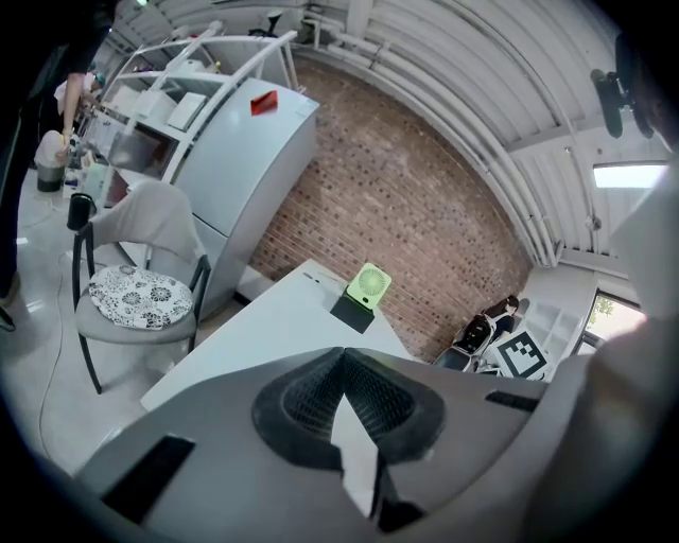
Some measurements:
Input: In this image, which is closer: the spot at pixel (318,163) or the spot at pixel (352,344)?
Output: The spot at pixel (352,344).
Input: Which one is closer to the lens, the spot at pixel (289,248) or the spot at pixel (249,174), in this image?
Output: The spot at pixel (249,174).
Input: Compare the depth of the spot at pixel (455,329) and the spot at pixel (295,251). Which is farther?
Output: The spot at pixel (455,329).
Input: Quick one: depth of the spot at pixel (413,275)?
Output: 4.9ft.
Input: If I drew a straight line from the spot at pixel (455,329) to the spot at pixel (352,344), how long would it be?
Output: 6.4ft.
